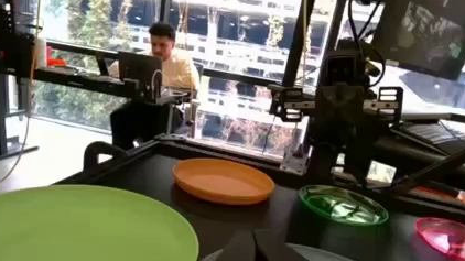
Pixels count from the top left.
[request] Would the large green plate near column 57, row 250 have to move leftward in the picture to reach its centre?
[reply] No.
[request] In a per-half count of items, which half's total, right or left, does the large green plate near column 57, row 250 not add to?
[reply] Right.
